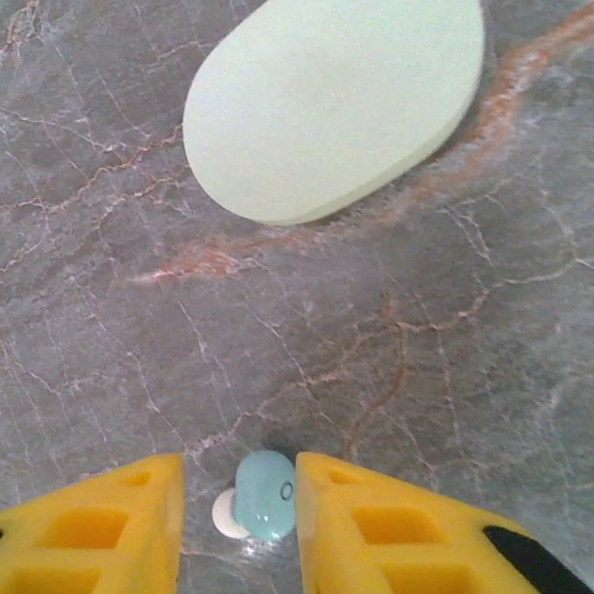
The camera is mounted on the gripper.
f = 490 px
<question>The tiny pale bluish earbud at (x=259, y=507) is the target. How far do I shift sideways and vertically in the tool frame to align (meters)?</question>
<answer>right: 0.005 / down: 0.024</answer>
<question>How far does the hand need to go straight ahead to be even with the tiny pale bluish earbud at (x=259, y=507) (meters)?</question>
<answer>0.013</answer>
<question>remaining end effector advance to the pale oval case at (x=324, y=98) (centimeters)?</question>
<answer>2.8</answer>
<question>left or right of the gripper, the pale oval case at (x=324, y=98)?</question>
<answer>right</answer>
